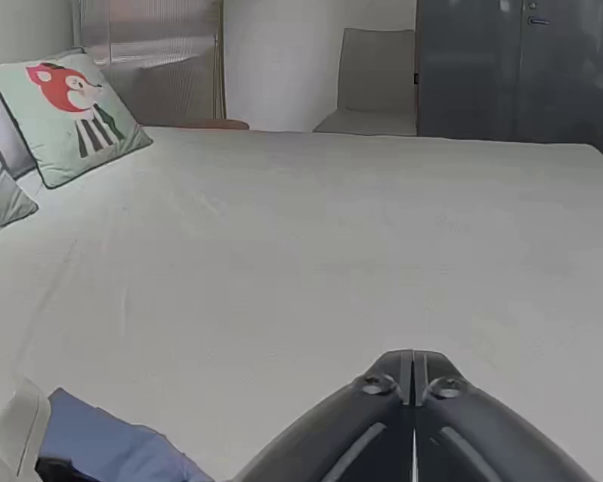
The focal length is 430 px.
Operator: So how far away from us is point (470,8) in this picture? In cm, please. A rough figure will do.
Robot: About 232 cm
Operator: How far away does point (555,293) sit from the point where this was shot? In cm, please. A rough figure will do.
Robot: About 52 cm
Operator: Looking at this photo, what's the depth of point (103,349)? In cm, please. A rough figure will do.
Robot: About 50 cm
Operator: Work out how much farther point (460,109) lies from the camera than point (323,290) does. In cm, please. A rough figure will do.
Robot: About 206 cm
Operator: i need the depth for point (580,297)
In cm, please. A rough figure will do.
Robot: About 50 cm
Operator: Say the depth of point (378,112). In cm, please. A rough figure will do.
Robot: About 198 cm
Operator: Measure how far point (378,112) and point (555,293) are from each other. In cm, please. A rough figure will do.
Robot: About 162 cm
Operator: Distance from point (323,290) to point (460,109)? In cm, please. A rough figure will do.
Robot: About 249 cm
